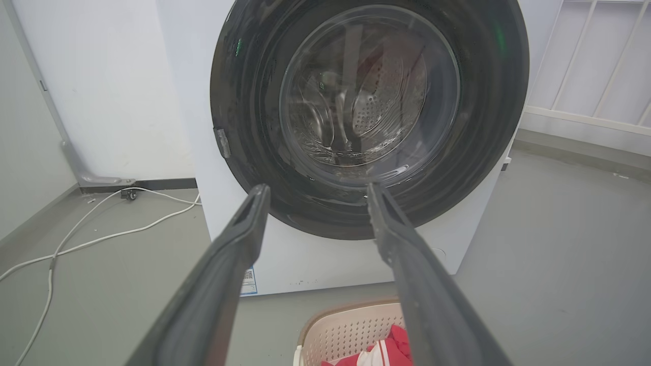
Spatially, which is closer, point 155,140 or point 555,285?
point 555,285

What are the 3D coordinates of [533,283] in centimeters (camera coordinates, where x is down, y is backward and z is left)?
(30.4, -67.3, -58.4)

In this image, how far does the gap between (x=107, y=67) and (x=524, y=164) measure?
1.904 metres

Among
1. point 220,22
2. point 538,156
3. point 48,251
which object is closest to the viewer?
point 220,22

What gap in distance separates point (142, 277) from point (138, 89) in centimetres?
65.2

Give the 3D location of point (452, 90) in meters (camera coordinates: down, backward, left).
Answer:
(-0.144, -0.419, -0.217)

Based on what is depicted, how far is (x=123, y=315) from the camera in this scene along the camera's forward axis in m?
0.594

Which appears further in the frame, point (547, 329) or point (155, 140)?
point (155, 140)

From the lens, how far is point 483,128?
0.430 meters

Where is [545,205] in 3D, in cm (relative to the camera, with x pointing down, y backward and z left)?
(12.5, -98.7, -90.5)

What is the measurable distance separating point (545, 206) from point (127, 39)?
1.666 m

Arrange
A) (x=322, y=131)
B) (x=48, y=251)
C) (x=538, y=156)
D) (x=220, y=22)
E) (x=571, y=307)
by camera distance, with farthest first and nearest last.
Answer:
(x=538, y=156), (x=48, y=251), (x=571, y=307), (x=322, y=131), (x=220, y=22)

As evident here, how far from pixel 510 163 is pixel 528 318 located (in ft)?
3.215

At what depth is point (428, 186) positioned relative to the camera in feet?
1.597

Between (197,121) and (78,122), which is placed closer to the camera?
(197,121)

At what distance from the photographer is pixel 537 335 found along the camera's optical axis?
55.1 centimetres

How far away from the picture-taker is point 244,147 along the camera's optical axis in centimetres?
39.6

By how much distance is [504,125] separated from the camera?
0.421 m

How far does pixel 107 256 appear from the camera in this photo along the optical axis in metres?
0.759

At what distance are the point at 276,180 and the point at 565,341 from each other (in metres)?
0.746

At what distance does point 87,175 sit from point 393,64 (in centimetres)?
125.7

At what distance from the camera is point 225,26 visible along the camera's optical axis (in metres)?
0.321

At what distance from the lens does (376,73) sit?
434 millimetres
